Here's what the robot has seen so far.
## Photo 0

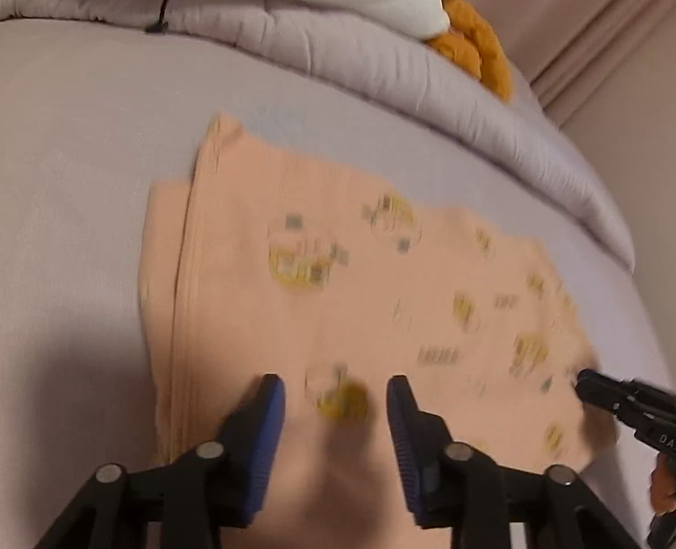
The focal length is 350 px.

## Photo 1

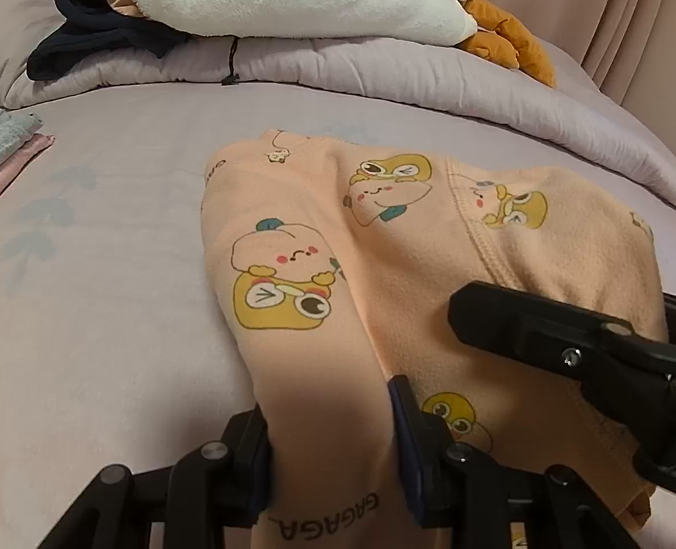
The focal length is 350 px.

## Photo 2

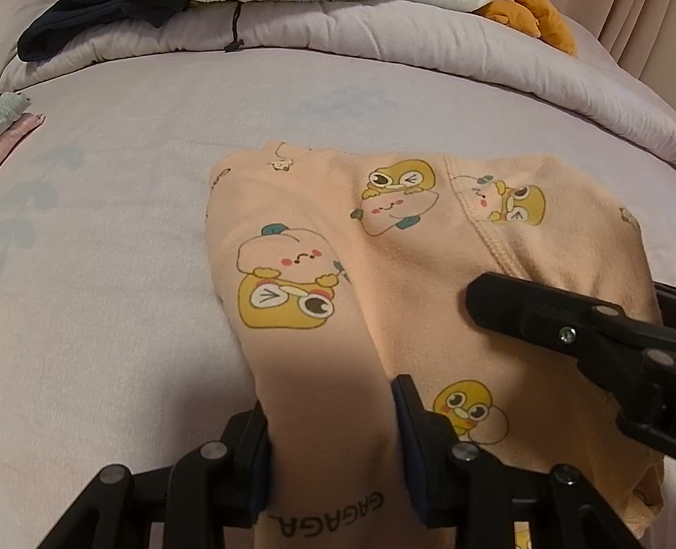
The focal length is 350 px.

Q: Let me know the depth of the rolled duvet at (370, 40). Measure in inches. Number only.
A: 13.4
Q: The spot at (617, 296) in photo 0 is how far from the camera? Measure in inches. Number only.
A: 19.5
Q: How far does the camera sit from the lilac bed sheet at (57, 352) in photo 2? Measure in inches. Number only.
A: 4.9
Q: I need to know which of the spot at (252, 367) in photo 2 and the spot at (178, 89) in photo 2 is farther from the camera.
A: spot at (178, 89) in photo 2
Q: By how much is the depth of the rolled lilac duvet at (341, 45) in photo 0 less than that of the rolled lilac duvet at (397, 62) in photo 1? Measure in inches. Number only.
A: 2.4
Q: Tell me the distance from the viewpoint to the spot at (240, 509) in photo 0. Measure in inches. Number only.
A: 2.4
